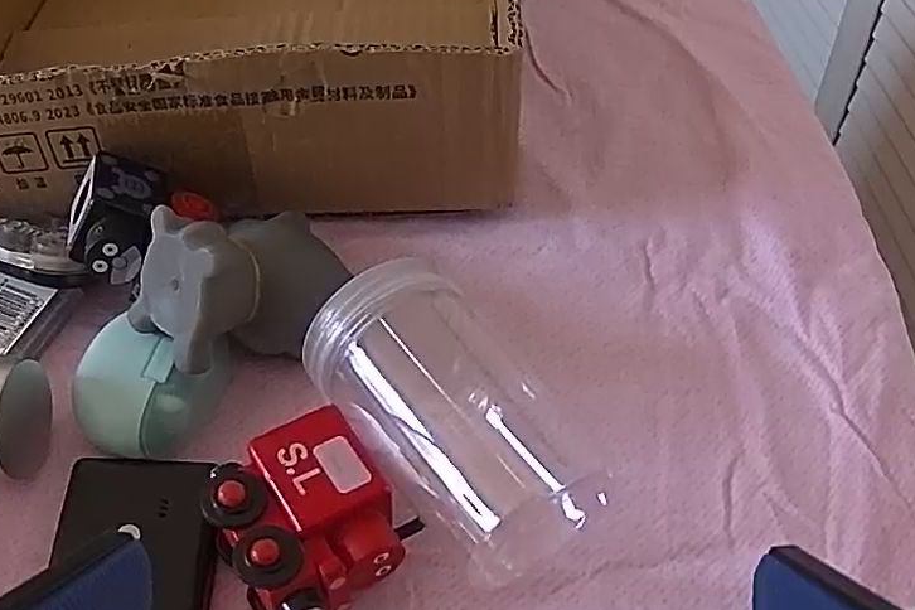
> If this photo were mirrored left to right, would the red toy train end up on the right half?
Yes.
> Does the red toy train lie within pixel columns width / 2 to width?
No.
